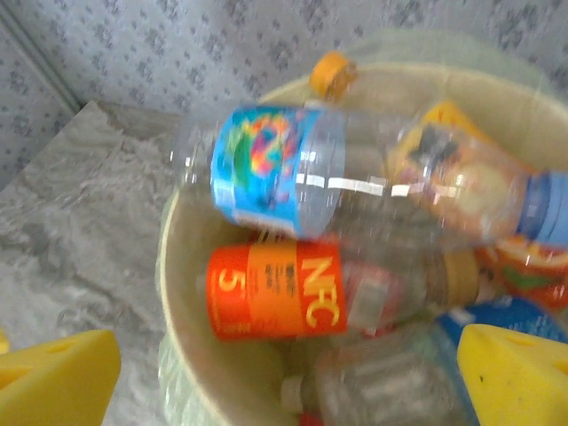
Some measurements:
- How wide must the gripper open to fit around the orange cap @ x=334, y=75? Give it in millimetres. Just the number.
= 27
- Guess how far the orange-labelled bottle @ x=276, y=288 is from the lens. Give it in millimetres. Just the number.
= 187
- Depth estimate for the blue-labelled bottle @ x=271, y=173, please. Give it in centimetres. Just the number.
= 16.4
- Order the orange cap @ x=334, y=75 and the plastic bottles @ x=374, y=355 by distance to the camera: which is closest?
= plastic bottles
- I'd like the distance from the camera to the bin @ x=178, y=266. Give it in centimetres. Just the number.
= 19.4
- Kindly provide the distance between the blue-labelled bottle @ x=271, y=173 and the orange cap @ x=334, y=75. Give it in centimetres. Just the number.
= 10.1
